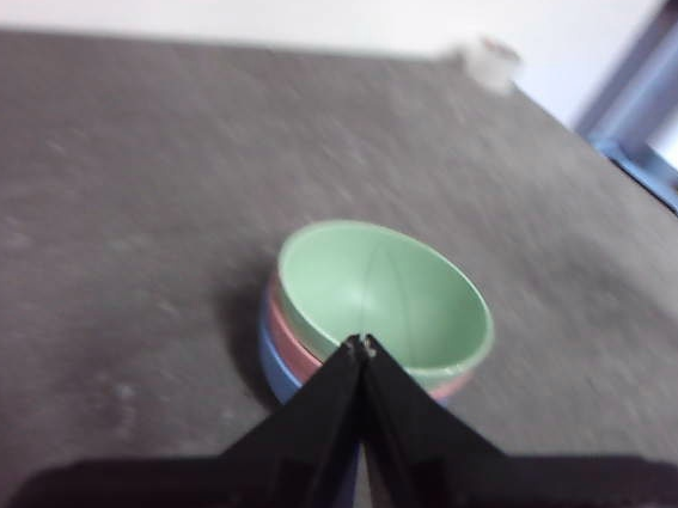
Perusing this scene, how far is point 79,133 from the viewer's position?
1.819 ft

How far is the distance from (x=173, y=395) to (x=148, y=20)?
0.55 metres

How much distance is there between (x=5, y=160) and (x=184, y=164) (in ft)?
0.51

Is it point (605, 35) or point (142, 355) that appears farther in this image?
point (605, 35)

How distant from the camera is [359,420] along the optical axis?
0.12 m

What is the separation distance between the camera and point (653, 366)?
0.60 m

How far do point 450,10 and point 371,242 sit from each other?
755mm

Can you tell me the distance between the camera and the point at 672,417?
1.786ft

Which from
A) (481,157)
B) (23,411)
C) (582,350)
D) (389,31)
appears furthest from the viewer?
(389,31)

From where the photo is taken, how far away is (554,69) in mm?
1353

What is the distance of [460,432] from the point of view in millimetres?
86

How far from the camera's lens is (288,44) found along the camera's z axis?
0.88 m

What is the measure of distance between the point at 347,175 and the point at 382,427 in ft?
1.93

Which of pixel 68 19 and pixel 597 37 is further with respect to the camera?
pixel 597 37

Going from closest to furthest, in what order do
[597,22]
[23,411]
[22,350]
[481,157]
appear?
[23,411] → [22,350] → [481,157] → [597,22]

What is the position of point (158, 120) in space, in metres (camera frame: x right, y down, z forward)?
(-0.202, -0.150, 0.617)

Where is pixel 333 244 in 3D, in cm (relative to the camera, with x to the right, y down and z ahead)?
(-0.5, -0.7, 41.3)

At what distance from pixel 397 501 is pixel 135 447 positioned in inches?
12.46

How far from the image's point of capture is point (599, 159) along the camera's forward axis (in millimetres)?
991

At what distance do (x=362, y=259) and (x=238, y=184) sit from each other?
0.691ft

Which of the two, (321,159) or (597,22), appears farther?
(597,22)

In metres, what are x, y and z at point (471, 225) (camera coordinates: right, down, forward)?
(0.168, -0.036, 0.680)

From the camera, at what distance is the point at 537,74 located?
1330mm
